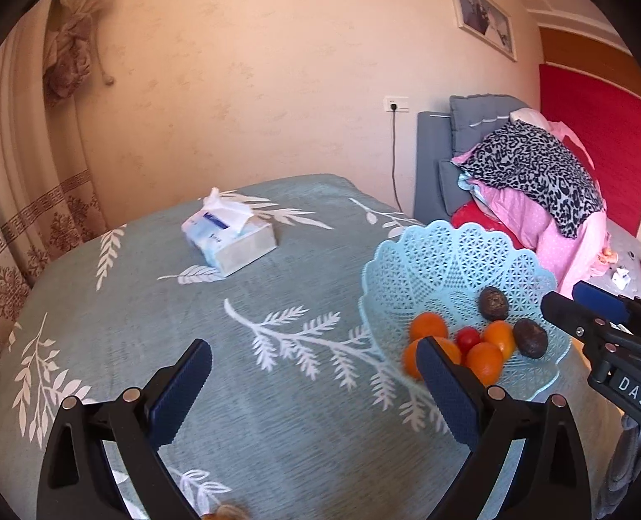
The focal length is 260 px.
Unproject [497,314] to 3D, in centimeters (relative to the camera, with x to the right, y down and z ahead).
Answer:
(18.1, 5.4, 21.1)

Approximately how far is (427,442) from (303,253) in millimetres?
271

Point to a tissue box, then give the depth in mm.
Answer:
(228, 238), 304 mm

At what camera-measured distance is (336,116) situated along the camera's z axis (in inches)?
43.45

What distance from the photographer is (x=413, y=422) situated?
0.164 m

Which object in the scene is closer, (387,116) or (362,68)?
(362,68)

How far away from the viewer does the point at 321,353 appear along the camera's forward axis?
225mm

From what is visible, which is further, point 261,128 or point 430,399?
point 261,128

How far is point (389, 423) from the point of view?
0.544 ft

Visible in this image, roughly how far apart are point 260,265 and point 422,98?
1504mm

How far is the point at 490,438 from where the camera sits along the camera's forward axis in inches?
1.74

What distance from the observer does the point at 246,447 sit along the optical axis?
15.2 centimetres

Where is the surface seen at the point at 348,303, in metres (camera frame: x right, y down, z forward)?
(0.030, 0.047, 0.275)

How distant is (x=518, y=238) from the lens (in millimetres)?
987

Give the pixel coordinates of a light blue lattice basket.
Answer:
(450,259)

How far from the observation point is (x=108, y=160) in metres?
0.724

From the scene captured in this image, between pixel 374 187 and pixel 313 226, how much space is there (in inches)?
43.74

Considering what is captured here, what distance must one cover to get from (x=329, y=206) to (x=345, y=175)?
897 mm

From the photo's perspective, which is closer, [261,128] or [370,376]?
[370,376]

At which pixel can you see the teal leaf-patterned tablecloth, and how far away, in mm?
[149, 325], 247 mm
